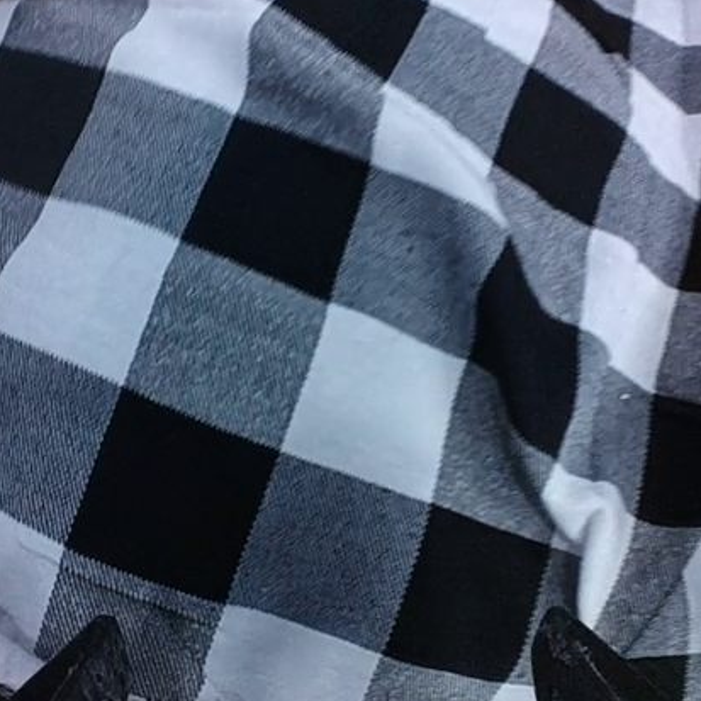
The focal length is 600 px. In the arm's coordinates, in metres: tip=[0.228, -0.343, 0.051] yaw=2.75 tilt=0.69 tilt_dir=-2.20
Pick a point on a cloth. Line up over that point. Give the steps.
Cloth: at (311, 309)
Going straight down, the gripper lands at: (296, 601)
Offset right in the picture ~ 0.004 m
Offset up in the picture ~ 0.070 m
Picture right, in the arm's axes = (cos(yaw), sin(yaw)) = (cos(2.75), sin(2.75)) = (-0.924, 0.382)
Picture up, in the arm's axes = (-sin(yaw), cos(yaw)) = (-0.382, -0.924)
Move = offset right * picture right + offset up * picture up = 0.004 * (-0.924, 0.382) + 0.070 * (-0.382, -0.924) = (-0.030, -0.063) m
New position = tip + move = (0.228, -0.343) + (-0.030, -0.063) = (0.198, -0.406) m
Length of the move = sqrt((-0.030)**2 + (-0.063)**2) = 0.070 m
Lined up before the move (within 0.02 m)? 0.070 >= 0.02, so no
